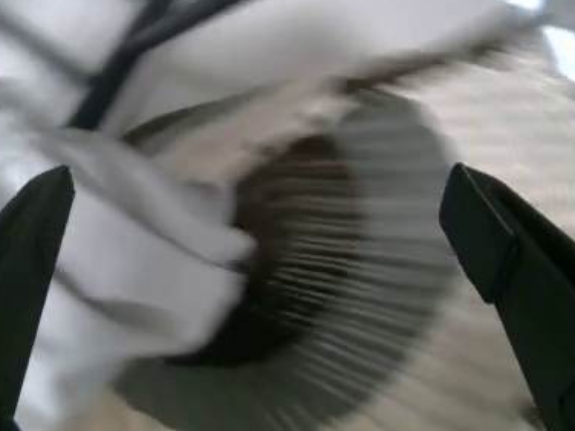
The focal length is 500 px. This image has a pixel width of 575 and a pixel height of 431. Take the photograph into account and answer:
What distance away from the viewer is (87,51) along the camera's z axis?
58.7 centimetres

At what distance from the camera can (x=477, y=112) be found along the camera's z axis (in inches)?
20.04

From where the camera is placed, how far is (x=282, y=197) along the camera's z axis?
0.757m

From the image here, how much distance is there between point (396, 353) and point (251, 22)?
505 mm

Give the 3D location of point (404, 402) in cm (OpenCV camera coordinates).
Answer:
(10.2, 16.6, 46.2)

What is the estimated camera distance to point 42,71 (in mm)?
560

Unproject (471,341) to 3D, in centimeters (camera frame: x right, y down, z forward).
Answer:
(17.0, 11.7, 49.2)

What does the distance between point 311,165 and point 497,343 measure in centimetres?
34.7

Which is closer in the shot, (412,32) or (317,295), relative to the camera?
(317,295)

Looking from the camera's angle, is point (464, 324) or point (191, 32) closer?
point (464, 324)

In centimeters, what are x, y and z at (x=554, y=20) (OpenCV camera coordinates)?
(55.7, -41.2, 109.3)

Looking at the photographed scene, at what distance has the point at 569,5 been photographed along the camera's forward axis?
1.040 m

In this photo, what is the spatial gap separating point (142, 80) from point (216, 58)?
4.65 inches

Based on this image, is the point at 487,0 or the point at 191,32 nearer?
the point at 191,32

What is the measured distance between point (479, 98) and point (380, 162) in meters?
0.197

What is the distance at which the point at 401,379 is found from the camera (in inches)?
19.19

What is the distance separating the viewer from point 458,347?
493 millimetres

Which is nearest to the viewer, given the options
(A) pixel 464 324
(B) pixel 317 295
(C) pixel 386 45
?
(A) pixel 464 324

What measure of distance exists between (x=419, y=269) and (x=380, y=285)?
5.0 cm

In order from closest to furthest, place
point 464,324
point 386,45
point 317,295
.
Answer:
1. point 464,324
2. point 317,295
3. point 386,45

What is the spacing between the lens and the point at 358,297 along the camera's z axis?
2.045 ft

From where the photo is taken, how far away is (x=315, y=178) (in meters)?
0.734
